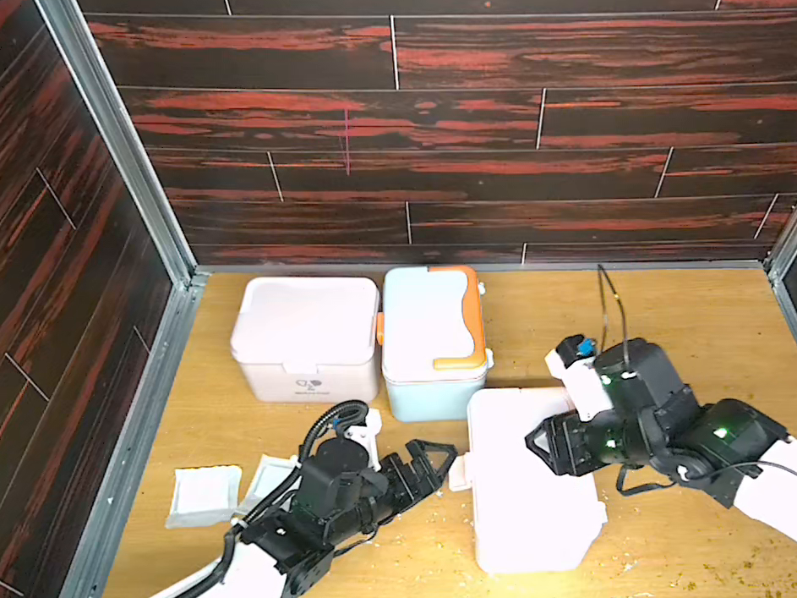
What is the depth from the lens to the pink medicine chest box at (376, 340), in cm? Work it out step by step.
Opposite edges: (374, 398), (378, 281)
True size ≈ 19.1 cm
Apparent size = √((378 - 374)² + (398 - 281)²) = 117 px
Focal length ≈ 620 px
Depth = focal length · true size / apparent size = 620 · 19.1 / 117 = 101.2 cm
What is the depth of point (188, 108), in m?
0.980
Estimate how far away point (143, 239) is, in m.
1.138
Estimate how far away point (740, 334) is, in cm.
112.2
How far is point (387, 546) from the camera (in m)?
0.884
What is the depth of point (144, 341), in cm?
112.5
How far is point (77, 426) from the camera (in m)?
0.925
